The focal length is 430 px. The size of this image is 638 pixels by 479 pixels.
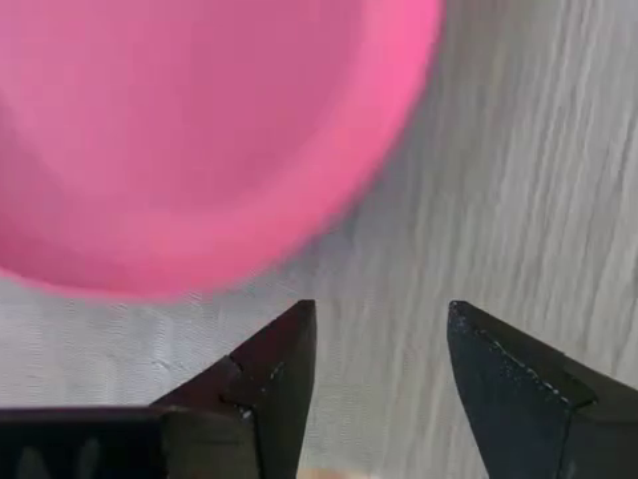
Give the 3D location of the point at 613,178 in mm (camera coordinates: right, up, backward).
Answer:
(97, 20, -136)

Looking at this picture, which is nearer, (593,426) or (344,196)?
(593,426)

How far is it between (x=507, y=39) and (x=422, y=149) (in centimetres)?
4.4

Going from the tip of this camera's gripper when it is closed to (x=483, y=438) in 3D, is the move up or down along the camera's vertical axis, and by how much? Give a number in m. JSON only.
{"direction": "down", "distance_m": 0.019}

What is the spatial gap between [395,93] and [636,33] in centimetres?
8.2

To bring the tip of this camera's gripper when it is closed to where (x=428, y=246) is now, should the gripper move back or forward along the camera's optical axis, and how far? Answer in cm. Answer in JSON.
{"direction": "forward", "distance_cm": 3.6}

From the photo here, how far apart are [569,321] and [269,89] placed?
128 millimetres

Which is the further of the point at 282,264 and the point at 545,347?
the point at 282,264

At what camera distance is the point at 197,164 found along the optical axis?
14.6cm

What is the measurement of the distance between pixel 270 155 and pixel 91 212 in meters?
0.066

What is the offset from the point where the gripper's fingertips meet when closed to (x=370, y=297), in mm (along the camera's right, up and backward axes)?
(1, 0, -41)

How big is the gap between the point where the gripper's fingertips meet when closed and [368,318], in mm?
43

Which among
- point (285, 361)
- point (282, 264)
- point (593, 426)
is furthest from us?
point (282, 264)

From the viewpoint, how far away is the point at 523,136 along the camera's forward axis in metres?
0.138

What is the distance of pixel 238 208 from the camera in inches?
5.73

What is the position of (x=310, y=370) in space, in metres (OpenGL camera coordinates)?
(-0.002, -0.028, -0.093)

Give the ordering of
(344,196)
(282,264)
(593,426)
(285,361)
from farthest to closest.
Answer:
(282,264)
(344,196)
(285,361)
(593,426)

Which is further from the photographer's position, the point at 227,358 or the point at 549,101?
the point at 549,101

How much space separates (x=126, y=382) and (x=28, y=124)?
98 millimetres

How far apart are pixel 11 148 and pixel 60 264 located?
1.85 inches

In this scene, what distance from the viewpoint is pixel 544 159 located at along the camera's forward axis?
0.137m

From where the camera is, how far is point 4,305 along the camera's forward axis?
16.7cm

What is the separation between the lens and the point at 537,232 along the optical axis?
14.0cm

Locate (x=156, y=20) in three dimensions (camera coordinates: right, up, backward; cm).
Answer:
(-5.3, 7.1, -14.3)

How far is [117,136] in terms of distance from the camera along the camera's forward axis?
0.490 ft

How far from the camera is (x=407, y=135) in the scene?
0.466 feet

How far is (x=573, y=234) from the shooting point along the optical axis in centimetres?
13.9
